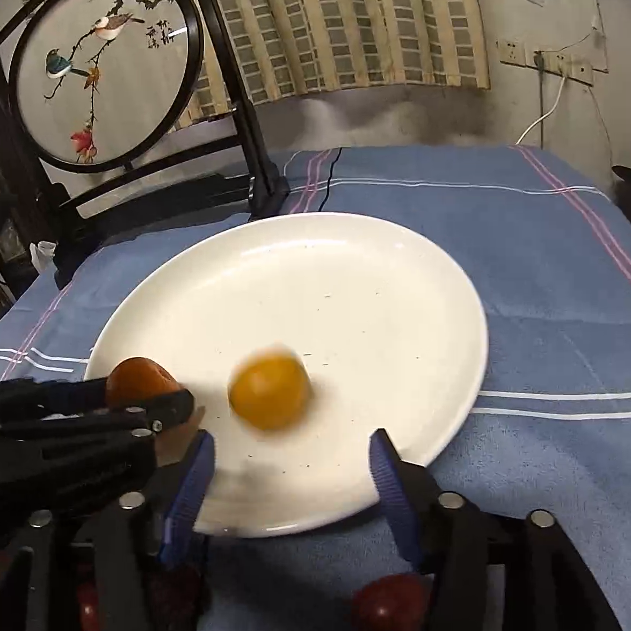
the red cherry tomato seen at (x=387, y=610) camera range - 9 centimetres
straight-line distance the small yellow fruit seen at (x=268, y=392) to the red cherry tomato seen at (x=387, y=610) - 11 centimetres
nearer of the glossy orange fruit seen at (x=137, y=380) and the white plate seen at (x=382, y=317) - the glossy orange fruit
